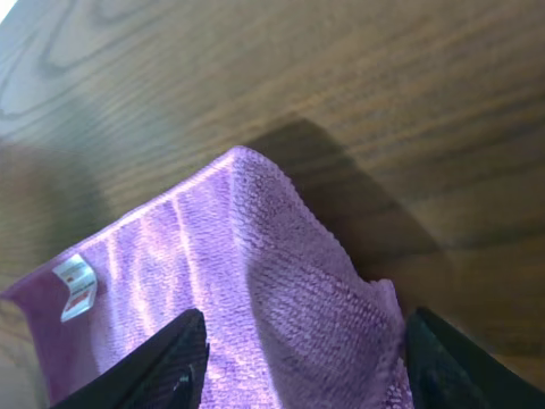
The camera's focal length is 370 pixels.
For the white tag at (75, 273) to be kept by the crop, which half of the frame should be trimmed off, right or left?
right
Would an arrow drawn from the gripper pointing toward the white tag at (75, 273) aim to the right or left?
left
